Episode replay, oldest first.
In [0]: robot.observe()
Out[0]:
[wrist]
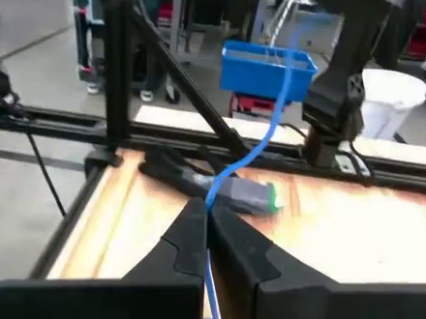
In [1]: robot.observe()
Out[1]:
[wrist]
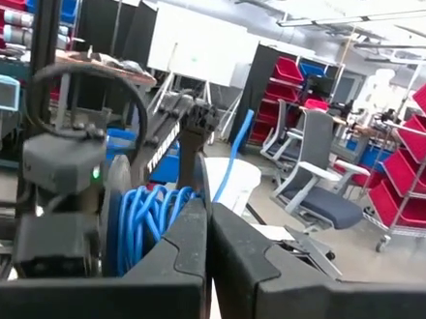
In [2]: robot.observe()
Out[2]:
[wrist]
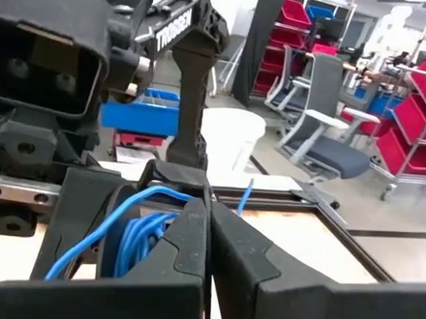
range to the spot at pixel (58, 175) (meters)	0.15
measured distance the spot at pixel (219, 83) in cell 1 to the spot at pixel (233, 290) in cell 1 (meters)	5.20
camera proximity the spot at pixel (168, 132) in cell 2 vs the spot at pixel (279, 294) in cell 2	spot at pixel (279, 294) in cell 2
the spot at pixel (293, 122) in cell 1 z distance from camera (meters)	4.21
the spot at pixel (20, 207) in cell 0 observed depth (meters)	1.37
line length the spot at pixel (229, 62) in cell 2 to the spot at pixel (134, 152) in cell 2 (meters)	3.39
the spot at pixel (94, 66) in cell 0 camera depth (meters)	2.39
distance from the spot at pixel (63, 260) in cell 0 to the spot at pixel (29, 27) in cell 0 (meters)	4.22
